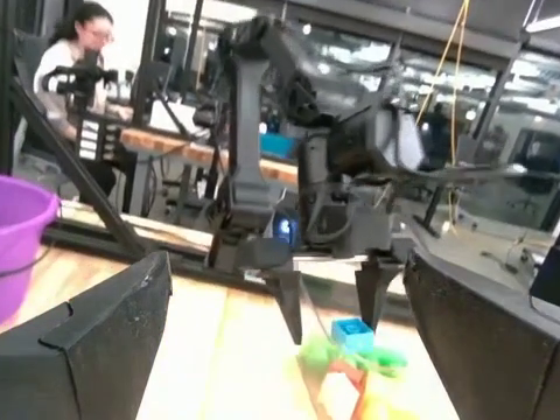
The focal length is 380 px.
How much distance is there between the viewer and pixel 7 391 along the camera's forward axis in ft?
0.146

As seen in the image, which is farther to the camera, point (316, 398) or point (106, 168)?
point (106, 168)

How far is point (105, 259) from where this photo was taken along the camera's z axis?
22.33 inches

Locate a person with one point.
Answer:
[81, 47]

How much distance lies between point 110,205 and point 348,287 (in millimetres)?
411

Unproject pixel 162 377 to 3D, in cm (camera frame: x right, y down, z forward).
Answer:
(-12.2, 17.3, 38.6)

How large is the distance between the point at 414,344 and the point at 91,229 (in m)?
0.539

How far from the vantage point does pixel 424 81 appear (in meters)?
4.239

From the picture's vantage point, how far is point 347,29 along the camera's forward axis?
13.318 feet

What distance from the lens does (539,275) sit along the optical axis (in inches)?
122.45

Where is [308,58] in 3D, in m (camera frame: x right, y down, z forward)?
(0.034, -0.180, 0.451)

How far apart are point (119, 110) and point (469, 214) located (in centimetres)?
458.6

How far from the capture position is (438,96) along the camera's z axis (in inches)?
169.02

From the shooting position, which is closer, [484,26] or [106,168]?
[106,168]

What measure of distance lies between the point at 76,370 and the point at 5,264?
35.6 centimetres

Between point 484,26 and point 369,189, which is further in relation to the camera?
point 484,26

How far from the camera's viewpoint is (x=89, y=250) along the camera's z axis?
569 mm

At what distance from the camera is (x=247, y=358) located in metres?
0.448
